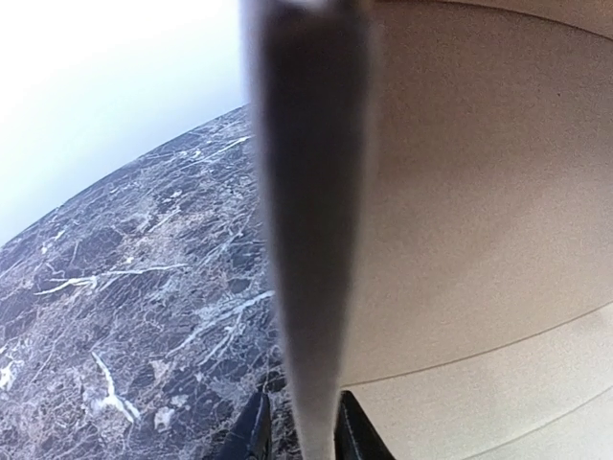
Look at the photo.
As far as I can tell, the point at (141, 55) is 0.43 m from the camera.
The distance from the camera to the point at (219, 147) comes out to 0.45 m.
From the point at (144, 65) to the point at (176, 88) it is 0.08 m.
The camera is separated from the point at (549, 173) by 0.08 m.
The point at (176, 88) sits 0.51 m from the camera.
Looking through the camera, the point at (144, 65) is about 0.44 m away.
